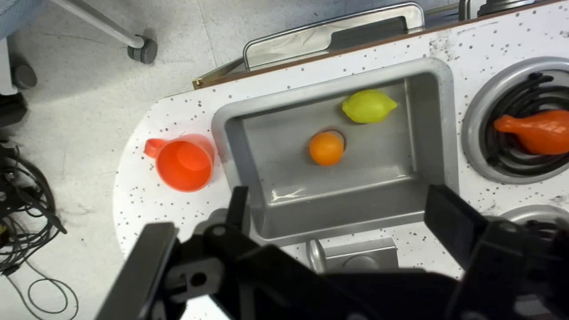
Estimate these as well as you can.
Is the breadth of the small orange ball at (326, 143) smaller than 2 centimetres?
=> Nope.
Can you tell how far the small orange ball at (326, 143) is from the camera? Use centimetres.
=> About 37.8 centimetres from the camera.
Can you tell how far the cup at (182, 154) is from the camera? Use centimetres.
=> Around 35.9 centimetres.
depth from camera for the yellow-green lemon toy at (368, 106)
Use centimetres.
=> Its depth is about 35.5 centimetres.
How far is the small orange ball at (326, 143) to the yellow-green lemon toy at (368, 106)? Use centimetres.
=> Around 6.2 centimetres.
